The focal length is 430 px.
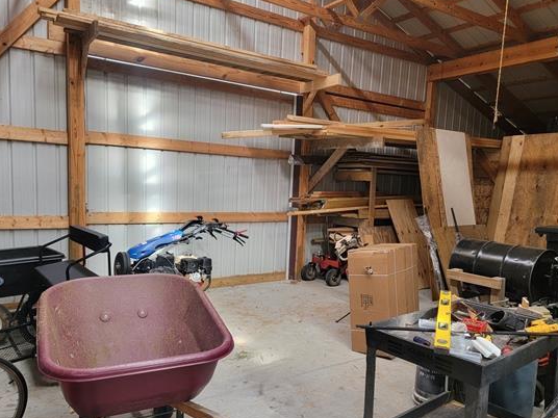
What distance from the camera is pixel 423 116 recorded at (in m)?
6.81

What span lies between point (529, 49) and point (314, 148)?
289 cm

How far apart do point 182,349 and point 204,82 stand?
3555 millimetres

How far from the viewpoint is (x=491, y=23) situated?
204 inches

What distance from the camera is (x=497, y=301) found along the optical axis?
2.92m

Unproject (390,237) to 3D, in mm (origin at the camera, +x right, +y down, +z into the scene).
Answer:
(1582, 405, 5983)

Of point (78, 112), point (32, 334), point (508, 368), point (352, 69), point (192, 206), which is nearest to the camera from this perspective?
point (508, 368)

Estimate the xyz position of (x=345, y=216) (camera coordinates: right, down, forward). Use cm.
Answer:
(91, 11, 586)

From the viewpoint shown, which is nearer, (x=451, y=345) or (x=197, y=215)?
(x=451, y=345)

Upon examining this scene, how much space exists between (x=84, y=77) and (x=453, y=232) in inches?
170

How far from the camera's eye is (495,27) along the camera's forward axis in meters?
5.18

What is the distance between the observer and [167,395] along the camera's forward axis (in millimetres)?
1607

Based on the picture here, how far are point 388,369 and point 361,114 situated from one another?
407 centimetres

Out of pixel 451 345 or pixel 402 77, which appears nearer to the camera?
pixel 451 345

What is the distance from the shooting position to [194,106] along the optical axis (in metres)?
4.91

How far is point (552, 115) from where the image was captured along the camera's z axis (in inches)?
281

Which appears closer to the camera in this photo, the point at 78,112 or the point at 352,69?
the point at 78,112

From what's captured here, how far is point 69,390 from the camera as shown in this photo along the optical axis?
1468mm

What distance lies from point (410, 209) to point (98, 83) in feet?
14.1

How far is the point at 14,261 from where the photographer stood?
10.3 ft

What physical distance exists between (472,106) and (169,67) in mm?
5254

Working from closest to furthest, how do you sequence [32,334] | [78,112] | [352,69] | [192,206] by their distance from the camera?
[32,334] < [78,112] < [192,206] < [352,69]

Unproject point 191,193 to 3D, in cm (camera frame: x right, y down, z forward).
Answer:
(-101, -17, 500)
